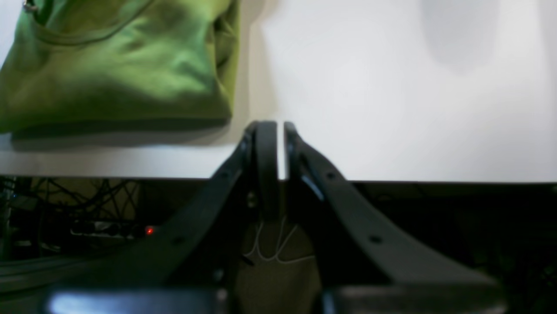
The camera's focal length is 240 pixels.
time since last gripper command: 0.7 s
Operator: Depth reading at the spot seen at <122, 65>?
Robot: The distance between the camera and the spot seen at <122, 65> comes out to 0.165 metres.
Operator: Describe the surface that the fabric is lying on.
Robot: The fabric is lying on a smooth, plain white tabletop.
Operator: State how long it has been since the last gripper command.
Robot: It has been 0.7 s since the last gripper command.
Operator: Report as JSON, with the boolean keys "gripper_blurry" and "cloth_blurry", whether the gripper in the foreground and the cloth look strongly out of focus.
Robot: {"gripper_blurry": true, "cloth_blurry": false}
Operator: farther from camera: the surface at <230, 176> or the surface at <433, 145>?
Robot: Checking the surface at <230, 176> against the surface at <433, 145>, the farther from the camera turns out to be the surface at <433, 145>.
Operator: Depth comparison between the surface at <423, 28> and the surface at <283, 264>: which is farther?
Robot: Between the surface at <423, 28> and the surface at <283, 264>, the object deeper in the scene is the surface at <283, 264>.
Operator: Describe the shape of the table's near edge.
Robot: The near edge of the table is a straight, roughly horizontal line.
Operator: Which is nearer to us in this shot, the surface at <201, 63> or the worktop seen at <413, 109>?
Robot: In this photo, of the surface at <201, 63> and the worktop seen at <413, 109>, the one closer to the camera is the surface at <201, 63>.
